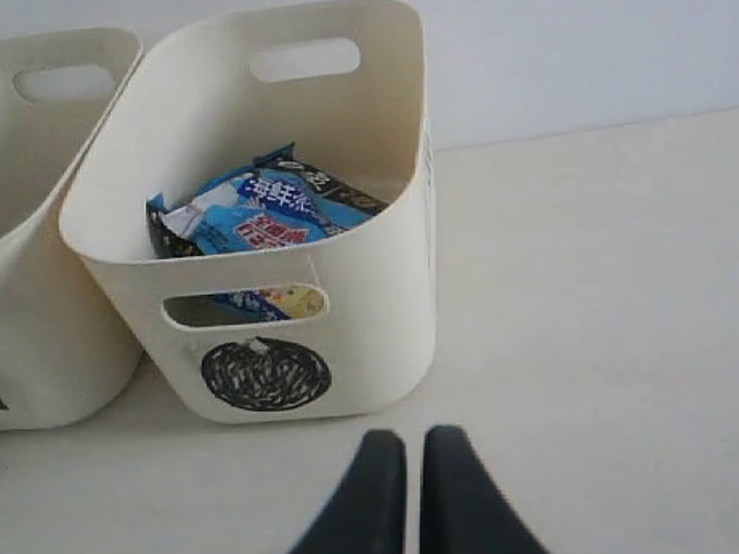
Q: Tell me the distance between the camera and pixel [193, 525]. Round it. Don't use digits.
A: Forty-two centimetres
Q: Tell me the distance between the camera and pixel [587, 314]. Round it. Don't use digits.
A: Forty-seven centimetres
Q: Tell me the distance between the camera and pixel [21, 256]. Round it. Don't use digits.
A: Forty centimetres
Q: Tell me the distance between the camera and pixel [473, 12]. Round it. Don't use digits.
A: Fifty-five centimetres
Q: Tell me the distance between the camera and pixel [592, 537]. Round it. Don't use digits.
A: Thirty-seven centimetres
Q: Tell me the distance between the camera and pixel [242, 359]. Round it. Don't use digits.
A: Forty-one centimetres
